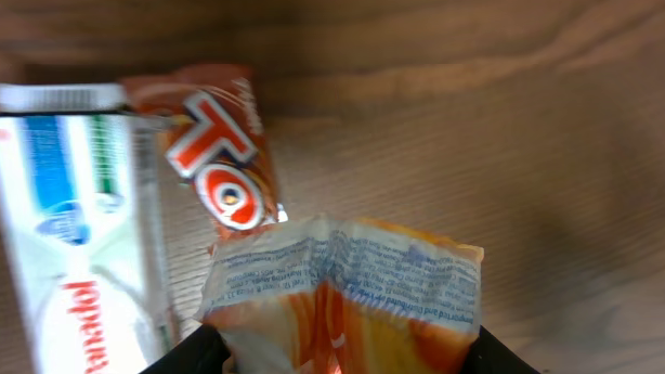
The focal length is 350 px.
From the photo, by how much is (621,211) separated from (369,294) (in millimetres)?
267

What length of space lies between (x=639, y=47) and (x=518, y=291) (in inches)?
7.04

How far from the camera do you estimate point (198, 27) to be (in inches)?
6.40

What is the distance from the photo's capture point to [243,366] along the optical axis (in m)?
0.071

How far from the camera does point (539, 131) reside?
0.715 feet

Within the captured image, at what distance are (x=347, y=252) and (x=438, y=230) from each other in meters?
0.149

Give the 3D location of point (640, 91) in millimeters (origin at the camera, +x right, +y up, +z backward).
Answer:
(208, 64, -232)

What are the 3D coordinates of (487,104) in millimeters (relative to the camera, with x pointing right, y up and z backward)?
(92, 49, -206)

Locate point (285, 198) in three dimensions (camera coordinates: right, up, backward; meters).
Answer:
(-0.025, -0.006, -0.187)

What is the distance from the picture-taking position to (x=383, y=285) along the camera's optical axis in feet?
0.235

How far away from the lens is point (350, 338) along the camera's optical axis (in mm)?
72

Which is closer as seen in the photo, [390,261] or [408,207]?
[390,261]

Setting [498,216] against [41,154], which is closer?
[41,154]

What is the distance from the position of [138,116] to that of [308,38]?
87 millimetres

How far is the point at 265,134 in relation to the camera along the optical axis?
0.178 meters

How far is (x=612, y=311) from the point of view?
264 millimetres

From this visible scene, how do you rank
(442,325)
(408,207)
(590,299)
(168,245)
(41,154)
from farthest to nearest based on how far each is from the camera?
(590,299) > (408,207) > (168,245) > (41,154) > (442,325)

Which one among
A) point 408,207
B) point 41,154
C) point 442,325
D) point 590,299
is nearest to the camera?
point 442,325

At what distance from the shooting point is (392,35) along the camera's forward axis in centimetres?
18.5

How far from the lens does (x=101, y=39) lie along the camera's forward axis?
0.506ft

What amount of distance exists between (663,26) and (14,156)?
36.3 centimetres

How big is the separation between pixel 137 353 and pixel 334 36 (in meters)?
0.179

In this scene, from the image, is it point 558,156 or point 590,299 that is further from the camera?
point 590,299
